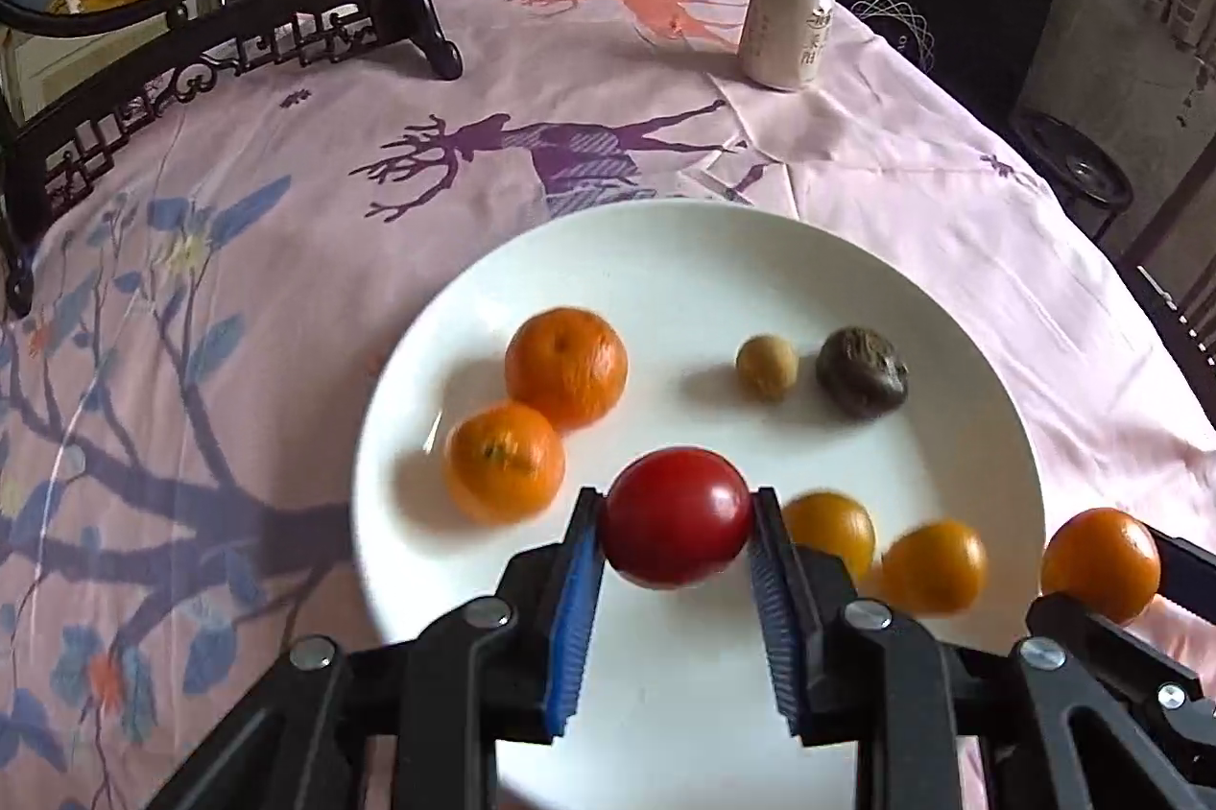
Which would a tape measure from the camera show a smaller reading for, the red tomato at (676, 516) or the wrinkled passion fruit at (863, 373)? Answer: The red tomato
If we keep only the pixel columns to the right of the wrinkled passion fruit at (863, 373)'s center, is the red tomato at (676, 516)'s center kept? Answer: No
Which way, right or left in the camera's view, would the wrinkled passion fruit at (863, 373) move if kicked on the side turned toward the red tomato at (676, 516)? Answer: Right
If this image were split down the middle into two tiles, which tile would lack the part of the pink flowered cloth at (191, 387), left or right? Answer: Right
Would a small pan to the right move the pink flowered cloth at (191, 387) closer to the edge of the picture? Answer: Yes
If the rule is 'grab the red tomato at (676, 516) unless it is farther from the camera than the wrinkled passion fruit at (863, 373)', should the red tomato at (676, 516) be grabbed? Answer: Yes
